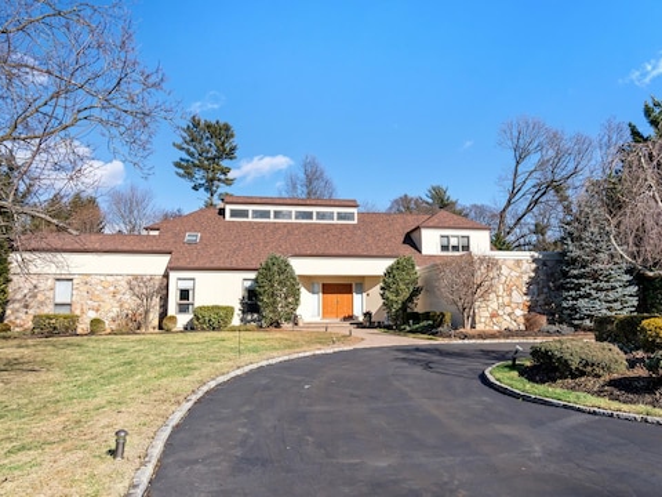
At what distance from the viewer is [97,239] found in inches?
947

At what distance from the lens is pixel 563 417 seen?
7.19 meters

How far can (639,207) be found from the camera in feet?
33.4

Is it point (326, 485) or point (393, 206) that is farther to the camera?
point (393, 206)

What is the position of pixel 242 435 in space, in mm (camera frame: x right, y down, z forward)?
(-1183, 2491, 6502)

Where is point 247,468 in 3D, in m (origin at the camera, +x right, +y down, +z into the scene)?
(-0.90, 2.37, 5.25)

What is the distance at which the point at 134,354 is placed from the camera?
14631 millimetres

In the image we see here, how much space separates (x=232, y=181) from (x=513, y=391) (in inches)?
1452

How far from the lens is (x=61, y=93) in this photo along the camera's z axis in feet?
23.0

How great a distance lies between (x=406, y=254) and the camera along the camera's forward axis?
26.4 m

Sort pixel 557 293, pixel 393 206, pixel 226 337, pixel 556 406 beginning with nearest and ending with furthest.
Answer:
pixel 556 406 < pixel 226 337 < pixel 557 293 < pixel 393 206

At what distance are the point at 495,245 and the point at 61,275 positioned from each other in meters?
26.4

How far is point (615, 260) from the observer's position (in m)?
18.6

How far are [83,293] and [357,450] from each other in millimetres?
21004

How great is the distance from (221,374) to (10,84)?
23.0 ft

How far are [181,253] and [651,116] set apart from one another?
82.1ft

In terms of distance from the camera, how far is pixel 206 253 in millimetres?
25045

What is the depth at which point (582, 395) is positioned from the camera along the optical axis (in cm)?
827

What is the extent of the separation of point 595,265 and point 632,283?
290 cm

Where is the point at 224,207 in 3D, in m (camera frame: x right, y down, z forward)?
(-6.40, -2.44, 29.28)

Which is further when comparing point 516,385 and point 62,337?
point 62,337

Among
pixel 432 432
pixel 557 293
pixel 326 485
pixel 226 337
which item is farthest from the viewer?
pixel 557 293

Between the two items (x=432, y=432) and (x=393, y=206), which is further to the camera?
(x=393, y=206)
